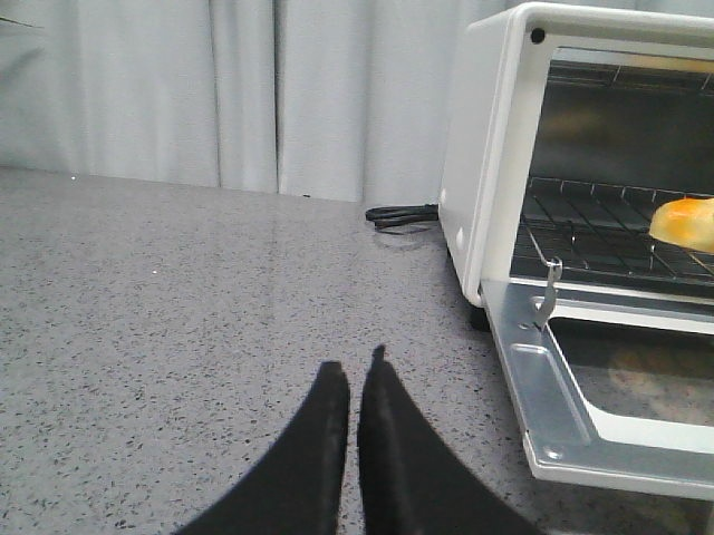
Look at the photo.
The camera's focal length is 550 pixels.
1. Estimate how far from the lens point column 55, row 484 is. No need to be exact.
217 millimetres
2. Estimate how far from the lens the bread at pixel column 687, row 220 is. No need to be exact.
317 millimetres
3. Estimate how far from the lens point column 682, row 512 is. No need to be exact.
230 millimetres
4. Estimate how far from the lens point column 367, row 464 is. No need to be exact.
97 millimetres
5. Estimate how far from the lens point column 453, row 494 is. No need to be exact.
68 millimetres
